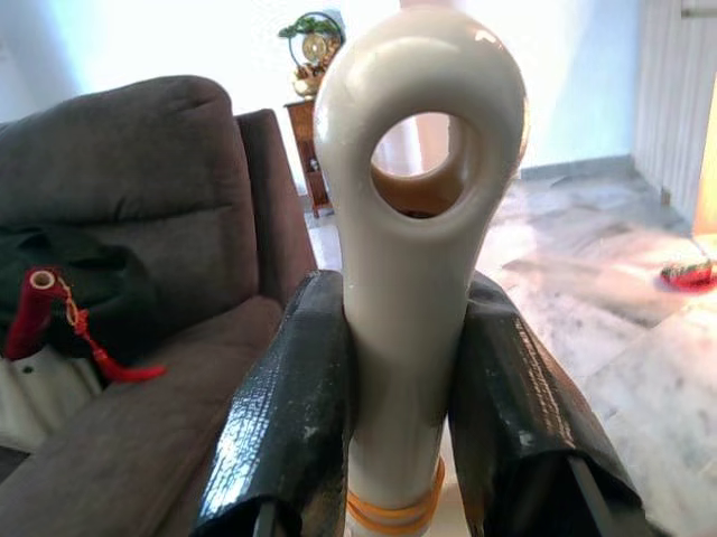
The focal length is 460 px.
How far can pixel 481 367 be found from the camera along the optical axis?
66 mm

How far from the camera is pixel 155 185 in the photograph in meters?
0.788

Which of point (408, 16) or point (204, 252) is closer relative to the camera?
point (408, 16)

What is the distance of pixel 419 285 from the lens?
0.212ft

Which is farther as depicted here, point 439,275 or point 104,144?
point 104,144

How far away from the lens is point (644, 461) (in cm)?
96.0

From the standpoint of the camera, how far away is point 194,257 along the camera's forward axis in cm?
78.8

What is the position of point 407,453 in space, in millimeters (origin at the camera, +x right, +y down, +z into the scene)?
(9, 36, 88)

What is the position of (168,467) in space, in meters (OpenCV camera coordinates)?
(-0.214, 0.218, 0.500)

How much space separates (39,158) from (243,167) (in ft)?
1.203

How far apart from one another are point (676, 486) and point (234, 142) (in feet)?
3.514

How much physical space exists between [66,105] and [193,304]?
432mm

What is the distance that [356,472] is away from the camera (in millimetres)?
93

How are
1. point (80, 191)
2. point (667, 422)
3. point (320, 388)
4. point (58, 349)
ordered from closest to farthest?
point (320, 388)
point (58, 349)
point (80, 191)
point (667, 422)

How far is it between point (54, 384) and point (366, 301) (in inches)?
29.99

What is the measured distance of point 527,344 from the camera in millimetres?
68

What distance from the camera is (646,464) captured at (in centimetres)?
95.0

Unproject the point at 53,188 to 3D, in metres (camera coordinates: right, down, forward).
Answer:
(-0.561, -0.147, 0.820)

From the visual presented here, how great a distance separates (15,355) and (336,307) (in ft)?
2.387

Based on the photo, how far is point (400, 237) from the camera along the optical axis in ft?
0.199

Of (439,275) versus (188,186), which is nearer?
(439,275)

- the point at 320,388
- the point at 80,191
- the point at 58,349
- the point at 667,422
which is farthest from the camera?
the point at 667,422

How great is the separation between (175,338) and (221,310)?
0.089 m
